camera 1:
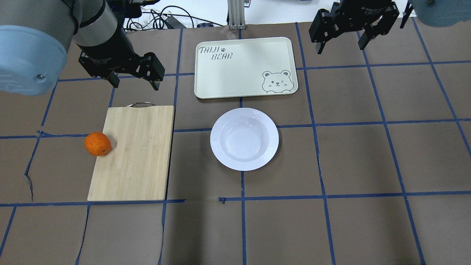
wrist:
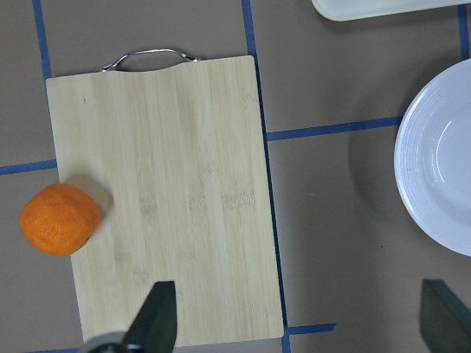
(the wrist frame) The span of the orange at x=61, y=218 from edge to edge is 2.8 inches.
